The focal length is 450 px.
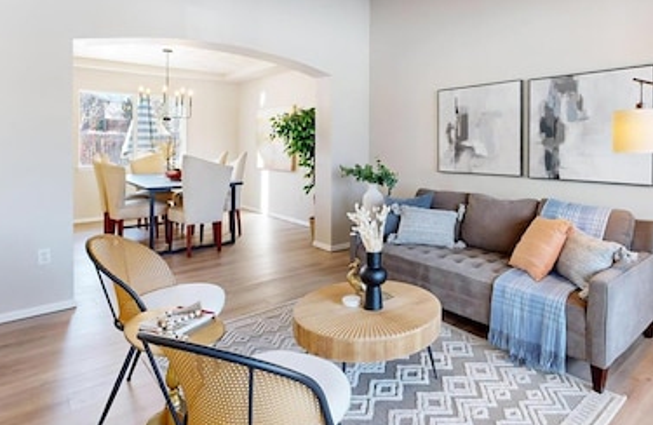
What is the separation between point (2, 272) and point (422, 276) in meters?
2.93

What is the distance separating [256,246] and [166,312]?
3.70 metres

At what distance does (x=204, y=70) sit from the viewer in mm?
8281

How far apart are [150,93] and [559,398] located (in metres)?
7.52

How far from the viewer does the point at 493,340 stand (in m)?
2.67

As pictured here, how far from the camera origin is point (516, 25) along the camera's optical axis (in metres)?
3.62

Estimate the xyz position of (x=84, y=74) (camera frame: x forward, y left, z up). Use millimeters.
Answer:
(7586, 3620, 2173)

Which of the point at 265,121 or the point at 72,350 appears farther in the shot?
the point at 265,121

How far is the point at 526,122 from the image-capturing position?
3586mm

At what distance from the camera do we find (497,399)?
2200 millimetres

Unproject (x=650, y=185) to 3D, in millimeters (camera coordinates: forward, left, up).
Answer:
(2825, -2315, 190)

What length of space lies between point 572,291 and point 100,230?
6778 millimetres

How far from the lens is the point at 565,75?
3.25 meters

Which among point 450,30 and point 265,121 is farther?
point 265,121

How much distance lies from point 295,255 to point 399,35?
2.75m

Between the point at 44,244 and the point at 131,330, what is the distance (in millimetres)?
2089

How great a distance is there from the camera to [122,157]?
26.2 feet

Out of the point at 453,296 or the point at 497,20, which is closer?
the point at 453,296

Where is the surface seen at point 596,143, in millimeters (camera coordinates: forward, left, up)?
(3092, -2077, 527)

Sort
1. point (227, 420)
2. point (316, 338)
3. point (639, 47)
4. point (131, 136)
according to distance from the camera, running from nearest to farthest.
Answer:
point (227, 420) < point (316, 338) < point (639, 47) < point (131, 136)

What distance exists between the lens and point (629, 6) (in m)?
2.85

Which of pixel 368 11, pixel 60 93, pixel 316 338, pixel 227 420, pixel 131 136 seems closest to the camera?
pixel 227 420

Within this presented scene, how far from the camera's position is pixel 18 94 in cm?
351
